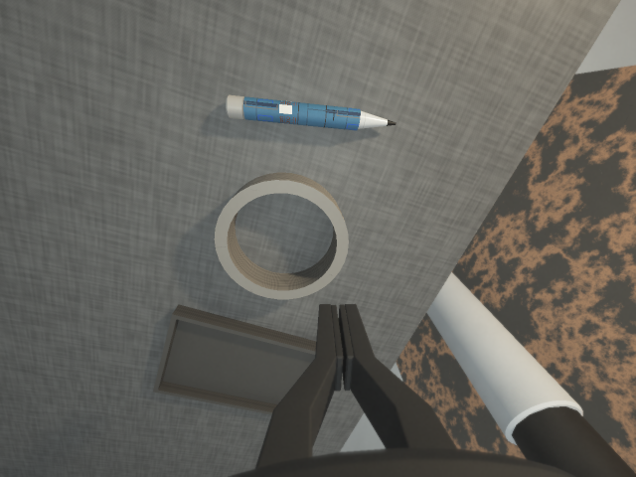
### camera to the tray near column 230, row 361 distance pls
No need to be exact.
26 cm.

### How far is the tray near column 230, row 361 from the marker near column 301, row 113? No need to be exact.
23 cm.

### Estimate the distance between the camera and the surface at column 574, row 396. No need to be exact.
41 cm.

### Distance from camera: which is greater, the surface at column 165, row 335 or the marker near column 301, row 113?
The surface at column 165, row 335.

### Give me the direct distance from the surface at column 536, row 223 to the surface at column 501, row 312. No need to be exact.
20 cm.

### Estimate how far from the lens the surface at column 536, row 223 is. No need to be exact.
54 cm.

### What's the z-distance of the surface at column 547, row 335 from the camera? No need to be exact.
47 cm.

